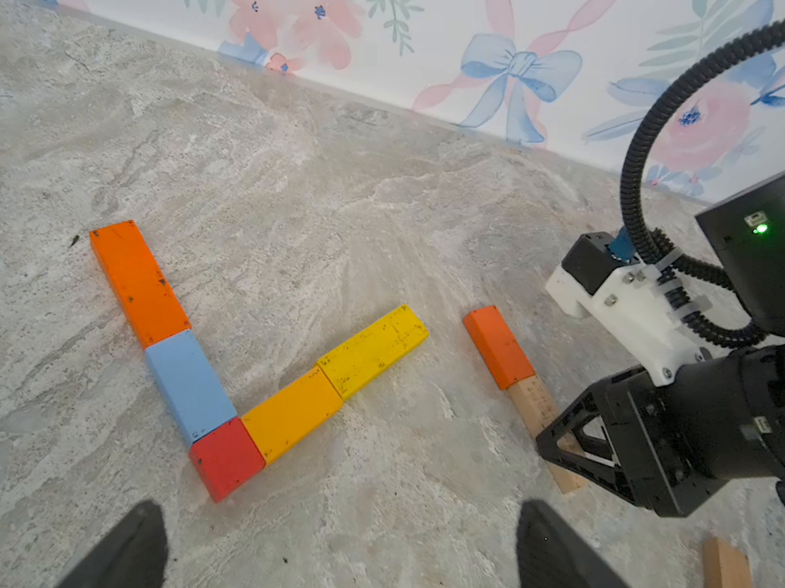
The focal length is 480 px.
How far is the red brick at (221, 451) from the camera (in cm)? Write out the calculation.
True size ≈ 3.0 cm
Opposite edges: (210, 433), (241, 483)
Size in pixels = √((241 - 210)² + (483 - 433)²) = 59 px
Depth = focal length · true size / size in pixels = 480 · 3.0 / 59 = 24.4 cm
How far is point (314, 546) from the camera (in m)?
0.262
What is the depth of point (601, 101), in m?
0.592
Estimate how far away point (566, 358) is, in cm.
41.0
